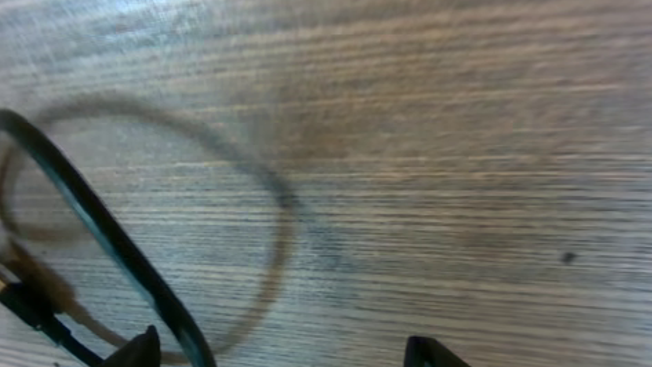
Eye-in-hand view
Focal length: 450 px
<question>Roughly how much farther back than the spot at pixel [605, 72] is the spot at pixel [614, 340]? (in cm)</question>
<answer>Approximately 2.3 cm</answer>
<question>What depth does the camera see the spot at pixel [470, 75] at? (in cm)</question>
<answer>Approximately 9.6 cm</answer>
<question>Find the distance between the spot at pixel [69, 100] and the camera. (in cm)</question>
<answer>Approximately 12.2 cm</answer>
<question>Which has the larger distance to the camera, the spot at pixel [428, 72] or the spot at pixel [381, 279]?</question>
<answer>The spot at pixel [381, 279]</answer>
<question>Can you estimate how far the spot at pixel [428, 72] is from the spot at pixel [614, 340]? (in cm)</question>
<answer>Approximately 8.0 cm</answer>
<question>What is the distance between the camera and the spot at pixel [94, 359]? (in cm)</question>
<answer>Approximately 16.5 cm</answer>
